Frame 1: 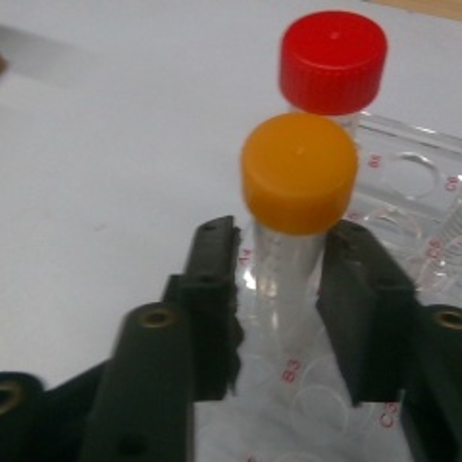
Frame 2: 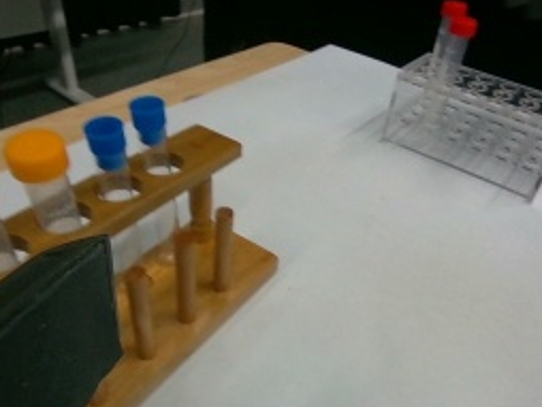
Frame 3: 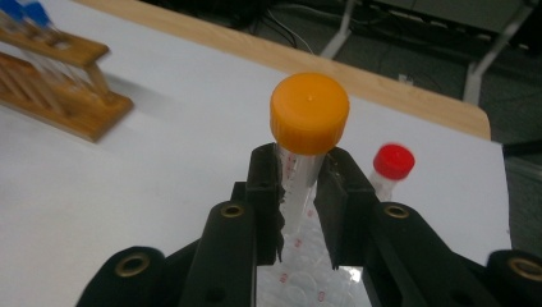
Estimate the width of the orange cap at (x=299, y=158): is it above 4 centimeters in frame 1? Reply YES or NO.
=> NO
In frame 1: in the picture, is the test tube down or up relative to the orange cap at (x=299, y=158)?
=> up
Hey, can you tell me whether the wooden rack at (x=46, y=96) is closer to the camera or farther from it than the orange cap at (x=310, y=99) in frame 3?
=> farther
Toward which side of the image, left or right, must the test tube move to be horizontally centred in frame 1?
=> left
